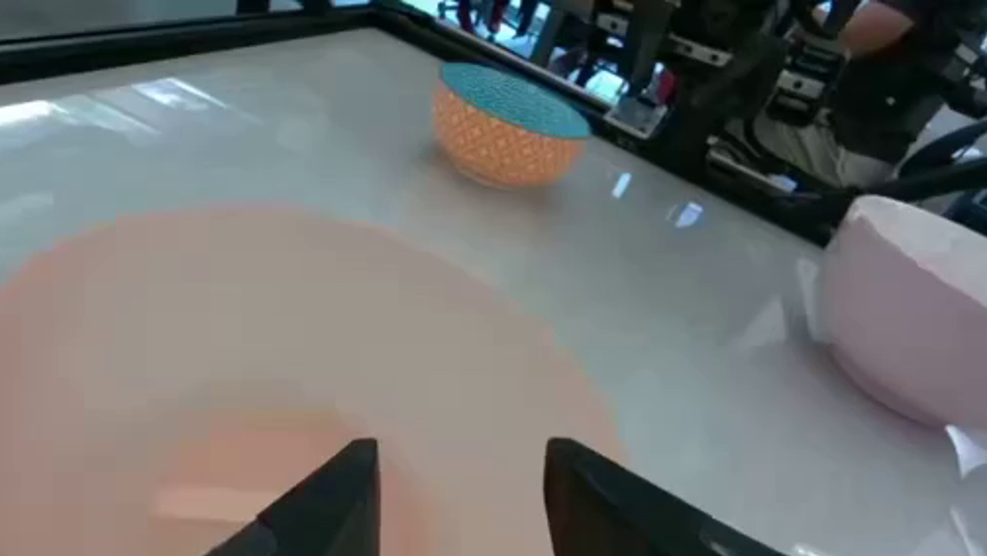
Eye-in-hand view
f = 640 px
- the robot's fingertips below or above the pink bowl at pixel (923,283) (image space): below
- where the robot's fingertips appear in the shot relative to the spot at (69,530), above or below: above
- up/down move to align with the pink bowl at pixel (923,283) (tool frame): down by 2.6 cm
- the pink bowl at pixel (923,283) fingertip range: 38.4 cm
